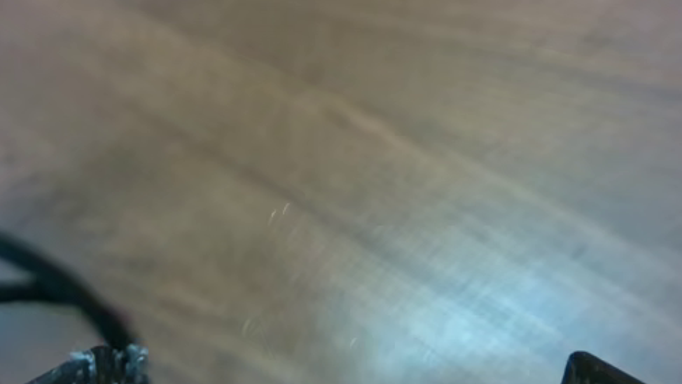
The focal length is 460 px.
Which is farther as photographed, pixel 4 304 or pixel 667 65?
pixel 4 304

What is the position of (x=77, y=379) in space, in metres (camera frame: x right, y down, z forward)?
(-0.046, 0.032, 0.078)

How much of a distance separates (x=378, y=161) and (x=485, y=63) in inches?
3.98

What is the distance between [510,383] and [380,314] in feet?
0.26

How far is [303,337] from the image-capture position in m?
0.27

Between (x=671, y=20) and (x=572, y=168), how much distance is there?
0.13 m

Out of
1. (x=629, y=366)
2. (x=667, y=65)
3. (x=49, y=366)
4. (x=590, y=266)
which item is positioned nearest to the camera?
(x=629, y=366)

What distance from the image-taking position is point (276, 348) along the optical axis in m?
0.27

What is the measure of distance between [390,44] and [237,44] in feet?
0.41

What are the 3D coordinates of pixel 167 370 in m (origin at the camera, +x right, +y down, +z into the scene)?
(-0.110, 0.113, 0.284)

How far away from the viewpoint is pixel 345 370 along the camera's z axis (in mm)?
260

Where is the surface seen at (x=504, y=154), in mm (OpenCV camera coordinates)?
(104, -23, 286)

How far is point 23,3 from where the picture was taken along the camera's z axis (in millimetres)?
459

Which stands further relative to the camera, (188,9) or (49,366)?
(188,9)

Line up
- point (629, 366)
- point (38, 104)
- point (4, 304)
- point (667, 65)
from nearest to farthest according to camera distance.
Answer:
1. point (629, 366)
2. point (667, 65)
3. point (4, 304)
4. point (38, 104)

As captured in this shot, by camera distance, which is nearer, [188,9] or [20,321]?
[20,321]

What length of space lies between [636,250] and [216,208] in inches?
10.33

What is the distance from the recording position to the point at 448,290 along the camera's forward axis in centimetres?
26.3

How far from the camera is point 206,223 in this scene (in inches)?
12.47

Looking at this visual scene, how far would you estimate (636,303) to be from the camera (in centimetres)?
23.8

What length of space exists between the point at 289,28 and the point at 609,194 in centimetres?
25.9

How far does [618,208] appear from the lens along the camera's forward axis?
25.9 cm

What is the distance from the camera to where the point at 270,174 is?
0.32 meters
